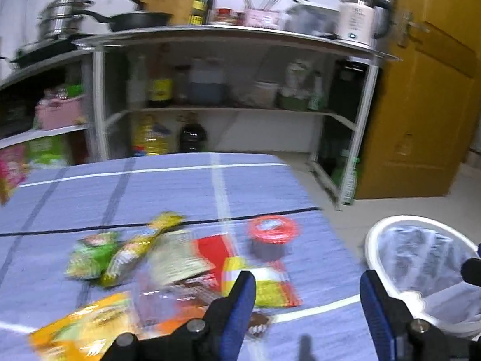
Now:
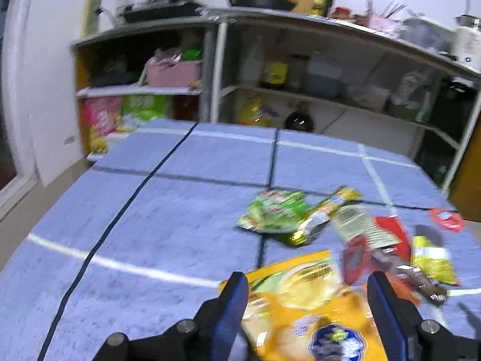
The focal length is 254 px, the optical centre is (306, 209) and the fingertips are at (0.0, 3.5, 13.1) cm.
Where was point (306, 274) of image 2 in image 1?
[97, 320]
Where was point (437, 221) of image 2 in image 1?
[256, 233]
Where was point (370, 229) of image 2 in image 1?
[178, 258]
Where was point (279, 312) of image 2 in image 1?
[77, 357]
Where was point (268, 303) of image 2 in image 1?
[65, 349]
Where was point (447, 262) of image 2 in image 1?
[271, 282]
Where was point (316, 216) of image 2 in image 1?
[119, 255]
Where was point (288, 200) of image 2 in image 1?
[104, 243]
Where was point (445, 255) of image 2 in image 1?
[270, 274]
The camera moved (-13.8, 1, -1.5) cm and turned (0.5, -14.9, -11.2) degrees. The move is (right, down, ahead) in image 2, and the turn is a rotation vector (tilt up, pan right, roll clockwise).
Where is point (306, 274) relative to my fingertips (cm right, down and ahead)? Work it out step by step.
In image 1: (97, 320)
Lens distortion: too large to triangulate
Depth by eye ≈ 18.9 cm
Right of the camera = (x - centre x) · depth / focal length = (306 - 306) · 18.9 / 254 = 0.0 cm
Down from the camera = (y - centre y) · depth / focal length = (274 - 209) · 18.9 / 254 = 4.8 cm
Offset = (right, down, depth) - fingertips = (0.0, 4.8, 18.9) - (0.0, 3.5, 13.1) = (0.0, 1.3, 5.8) cm
Between the fingers? no
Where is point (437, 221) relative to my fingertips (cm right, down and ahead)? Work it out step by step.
In image 1: (256, 233)
Lens distortion: too large to triangulate
Depth by eye ≈ 26.0 cm
Right of the camera ≈ 14.9 cm
Down from the camera ≈ 1.3 cm
Offset = (right, down, depth) - fingertips = (14.9, 1.3, 26.0) - (0.0, 3.5, 13.1) = (14.9, -2.2, 12.9) cm
Between the fingers? no
